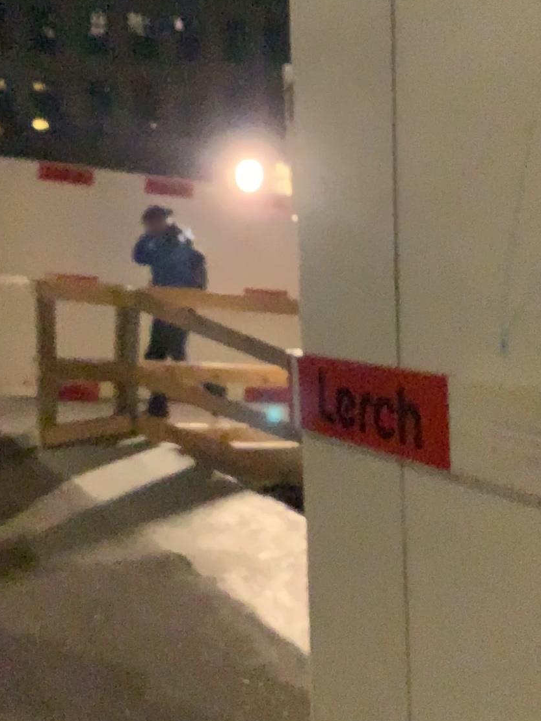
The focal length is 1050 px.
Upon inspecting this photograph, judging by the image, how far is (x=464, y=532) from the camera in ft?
3.32

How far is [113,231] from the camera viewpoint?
101cm

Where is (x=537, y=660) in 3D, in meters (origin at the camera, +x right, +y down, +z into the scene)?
(0.24, 0.27, 0.98)

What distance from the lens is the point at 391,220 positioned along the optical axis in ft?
3.35

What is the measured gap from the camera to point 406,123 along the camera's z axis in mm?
996

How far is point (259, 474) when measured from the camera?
1039 mm

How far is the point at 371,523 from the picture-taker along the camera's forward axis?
113cm

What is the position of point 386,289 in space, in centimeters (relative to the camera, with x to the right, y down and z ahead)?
(12, -7, 104)

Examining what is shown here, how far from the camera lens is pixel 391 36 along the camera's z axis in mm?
978

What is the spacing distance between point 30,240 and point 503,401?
48cm

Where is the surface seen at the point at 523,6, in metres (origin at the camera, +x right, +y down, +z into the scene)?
(0.23, -0.32, 0.94)

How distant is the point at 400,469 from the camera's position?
1069mm

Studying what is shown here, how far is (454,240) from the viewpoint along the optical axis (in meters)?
1.02
